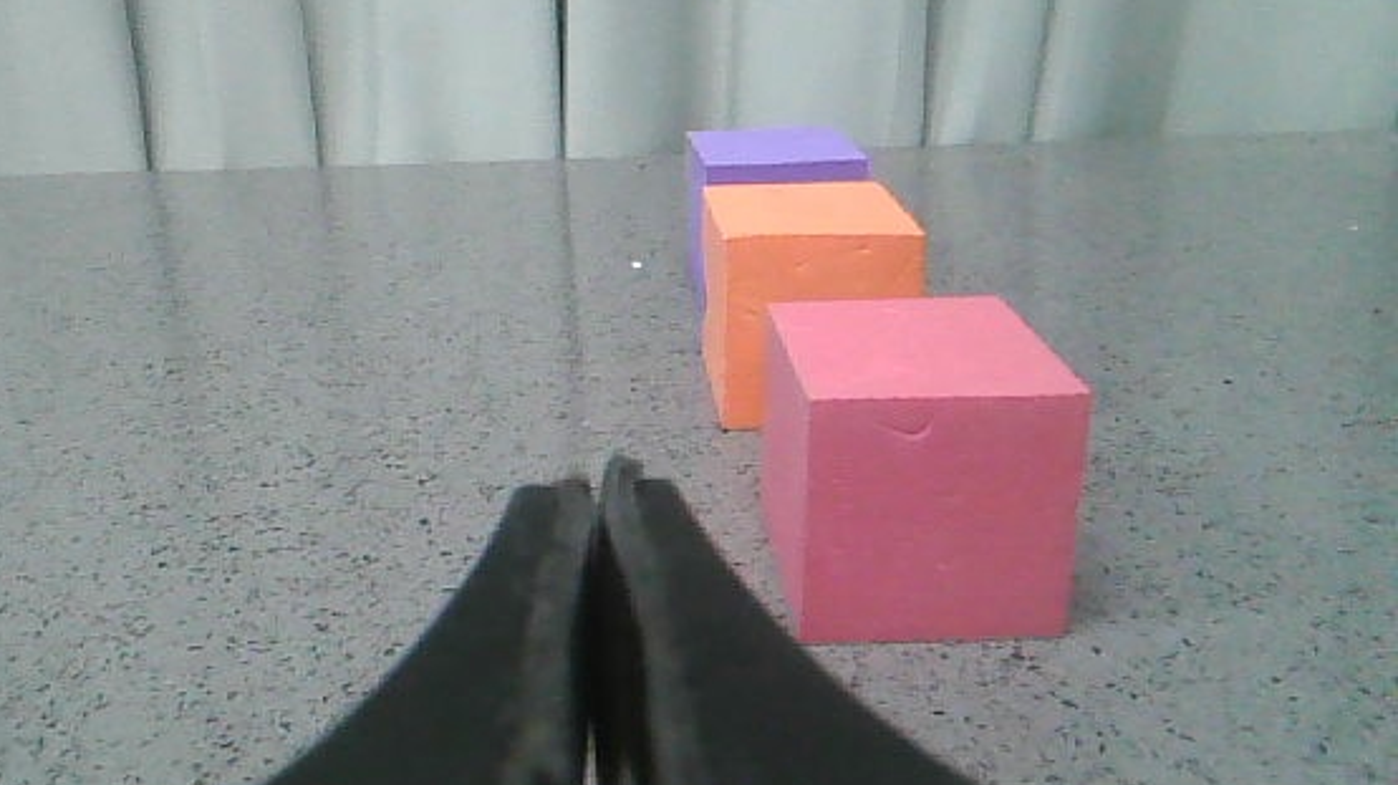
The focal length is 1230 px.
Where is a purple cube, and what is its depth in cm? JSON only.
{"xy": [750, 155], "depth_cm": 46.6}
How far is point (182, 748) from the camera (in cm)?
25.0
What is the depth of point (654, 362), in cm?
43.2
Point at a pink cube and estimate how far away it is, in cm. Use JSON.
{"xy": [924, 420], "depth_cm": 25.8}
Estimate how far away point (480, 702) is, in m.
0.078
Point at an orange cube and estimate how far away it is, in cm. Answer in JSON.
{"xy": [801, 238], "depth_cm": 36.0}
